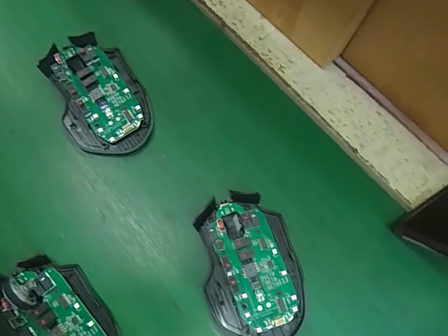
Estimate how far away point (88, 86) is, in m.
0.280
